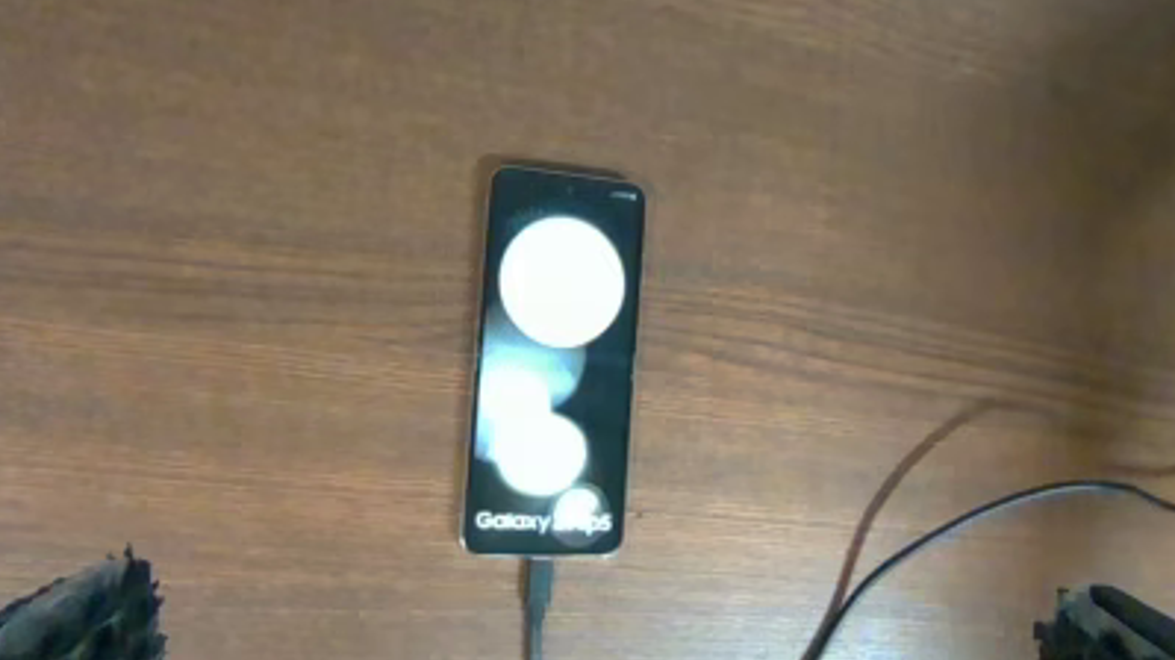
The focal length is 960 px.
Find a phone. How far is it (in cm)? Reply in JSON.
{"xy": [563, 260], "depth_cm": 41.9}
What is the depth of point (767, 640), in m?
0.443
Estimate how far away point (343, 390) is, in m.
0.392
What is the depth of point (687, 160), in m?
0.448
